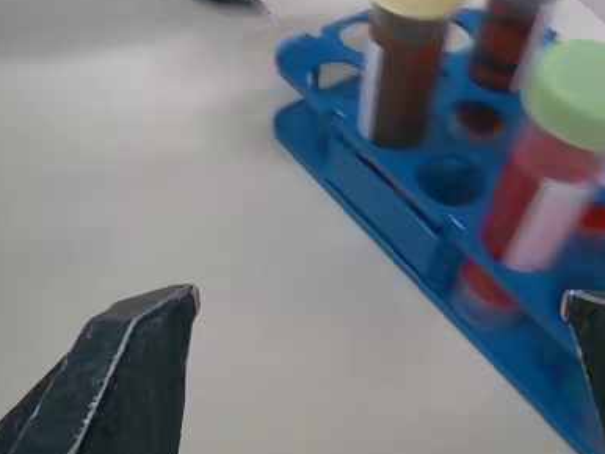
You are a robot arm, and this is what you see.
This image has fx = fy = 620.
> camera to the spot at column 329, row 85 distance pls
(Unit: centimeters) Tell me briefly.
27.0 cm.
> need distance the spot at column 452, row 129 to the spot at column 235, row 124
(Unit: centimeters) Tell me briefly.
10.6 cm
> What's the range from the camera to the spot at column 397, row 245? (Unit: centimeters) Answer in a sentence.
It's roughly 25.4 cm from the lens.
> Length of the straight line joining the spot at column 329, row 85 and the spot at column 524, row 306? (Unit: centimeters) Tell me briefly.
roughly 12.7 cm
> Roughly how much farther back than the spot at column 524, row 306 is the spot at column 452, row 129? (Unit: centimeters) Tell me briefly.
5.0 cm more distance.
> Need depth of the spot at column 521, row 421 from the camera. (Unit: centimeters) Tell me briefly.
Somewhere near 22.2 cm.
